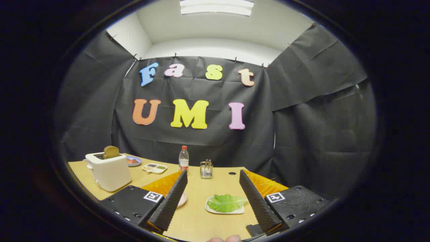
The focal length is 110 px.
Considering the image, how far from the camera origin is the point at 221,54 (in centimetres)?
121.4

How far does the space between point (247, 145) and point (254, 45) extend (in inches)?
77.83

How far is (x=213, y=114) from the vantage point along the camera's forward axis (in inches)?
41.74

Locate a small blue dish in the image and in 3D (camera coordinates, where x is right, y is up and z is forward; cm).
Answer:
[133, 160], at (-68.0, -35.2, 60.9)

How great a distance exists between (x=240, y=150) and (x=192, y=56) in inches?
57.37

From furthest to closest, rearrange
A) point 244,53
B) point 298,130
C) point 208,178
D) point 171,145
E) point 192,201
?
point 244,53 → point 171,145 → point 298,130 → point 208,178 → point 192,201

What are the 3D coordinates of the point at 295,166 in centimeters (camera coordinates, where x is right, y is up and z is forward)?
(65.1, -42.7, 66.4)

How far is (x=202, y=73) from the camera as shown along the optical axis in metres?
1.099

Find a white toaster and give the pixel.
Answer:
(108,171)

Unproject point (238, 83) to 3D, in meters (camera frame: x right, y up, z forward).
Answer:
(0.233, 0.510, 1.125)

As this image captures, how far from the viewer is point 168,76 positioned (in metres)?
1.033

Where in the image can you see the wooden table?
(195, 218)

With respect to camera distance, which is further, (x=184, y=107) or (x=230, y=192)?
(x=184, y=107)

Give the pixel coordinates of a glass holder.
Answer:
(206,169)

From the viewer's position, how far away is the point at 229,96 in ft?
3.608

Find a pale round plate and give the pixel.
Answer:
[182, 199]

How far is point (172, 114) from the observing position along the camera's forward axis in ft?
3.268

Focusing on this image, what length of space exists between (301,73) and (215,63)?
984 millimetres

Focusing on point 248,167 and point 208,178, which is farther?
point 248,167

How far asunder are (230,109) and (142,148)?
1.013 meters

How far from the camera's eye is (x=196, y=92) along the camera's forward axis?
3.492 ft

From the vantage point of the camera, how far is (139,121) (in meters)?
0.910

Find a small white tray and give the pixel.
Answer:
(236,212)
